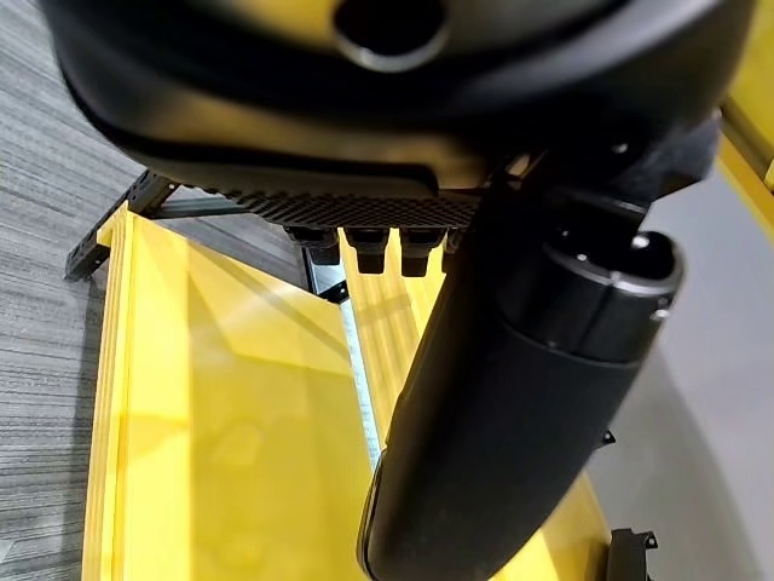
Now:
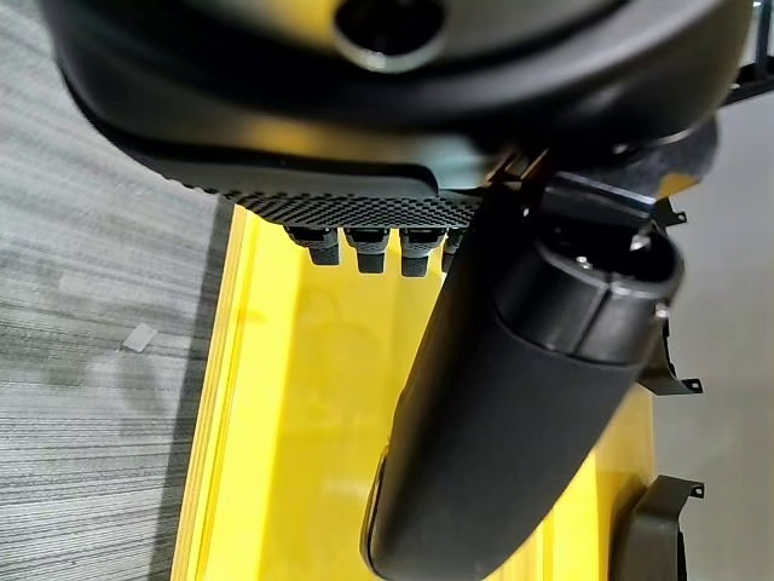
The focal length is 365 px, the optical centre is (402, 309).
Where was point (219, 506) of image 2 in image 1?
out of view
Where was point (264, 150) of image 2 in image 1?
on the gripper
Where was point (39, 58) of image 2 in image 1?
out of view
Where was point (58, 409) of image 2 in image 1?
out of view
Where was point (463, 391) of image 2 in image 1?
on the gripper
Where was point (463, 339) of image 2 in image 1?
on the gripper
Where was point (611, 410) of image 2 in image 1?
on the gripper
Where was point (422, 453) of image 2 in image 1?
on the gripper
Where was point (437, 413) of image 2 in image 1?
on the gripper
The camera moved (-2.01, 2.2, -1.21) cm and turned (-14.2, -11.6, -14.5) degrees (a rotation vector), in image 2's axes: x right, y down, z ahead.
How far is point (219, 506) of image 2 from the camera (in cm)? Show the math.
Match in image 1: out of view, so can't triangulate
Depth ≈ 43.4 cm
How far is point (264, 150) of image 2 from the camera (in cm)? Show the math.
Match in image 1: it moves with the camera, so can't triangulate
Depth ≈ 5.4 cm
